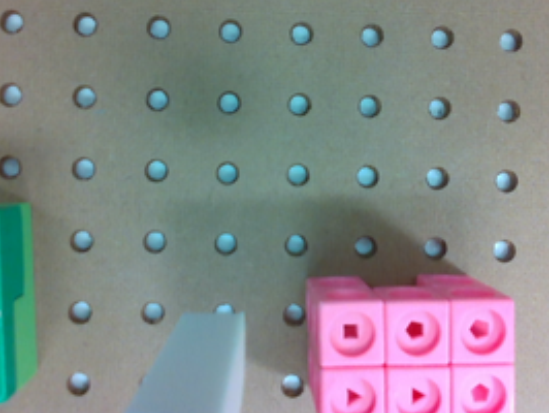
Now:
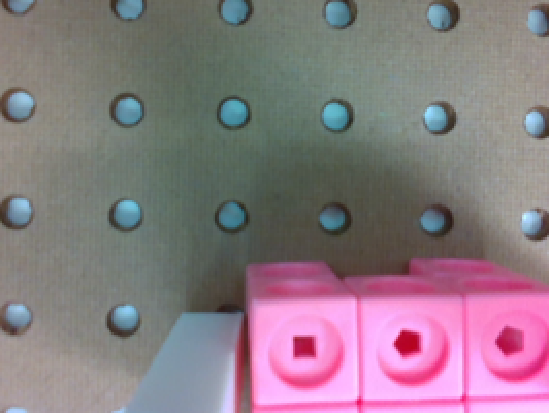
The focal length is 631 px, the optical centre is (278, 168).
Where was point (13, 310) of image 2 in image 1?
[150, 307]
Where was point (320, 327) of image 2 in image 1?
[361, 319]
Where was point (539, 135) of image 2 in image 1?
[506, 189]
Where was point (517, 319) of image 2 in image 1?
[483, 314]
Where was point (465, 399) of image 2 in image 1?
[450, 365]
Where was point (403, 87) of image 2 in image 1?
[412, 157]
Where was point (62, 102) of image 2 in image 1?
[185, 168]
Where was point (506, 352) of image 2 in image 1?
[477, 335]
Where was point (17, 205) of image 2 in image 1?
[155, 237]
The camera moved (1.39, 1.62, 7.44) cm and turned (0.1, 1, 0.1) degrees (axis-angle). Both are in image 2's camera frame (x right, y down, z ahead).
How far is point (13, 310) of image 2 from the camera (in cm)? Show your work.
In image 1: (150, 307)
Lens distortion: small
Corrected for the turn = (150, 307) rotated by (-0.1, -1, -0.1) degrees = (139, 309)
Shift in x = 139 − 13 = 126 px
Pixels from centre = 139 − 278 = -139 px
Depth = (focal length × move right − pixels from centre × move ahead) / shift = (631 × 1.39 − (-139) × 7.44) / 126 = (877.09 − (-1034.16)) / 126 = 1911.25 / 126 = 15.2 cm
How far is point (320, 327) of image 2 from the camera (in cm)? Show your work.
In image 1: (361, 319)
Lens distortion: small
Corrected for the turn = (361, 319) rotated by (-0.1, -1, -0.1) degrees = (350, 320)
Shift in x = 350 − 320 = 30 px
Pixels from centre = 350 − 278 = 72 px
Depth = (focal length × move right − pixels from centre × move ahead) / shift = (631 × 1.39 − 72 × 7.44) / 30 = (877.09 − 535.68) / 30 = 341.41 / 30 = 11.4 cm
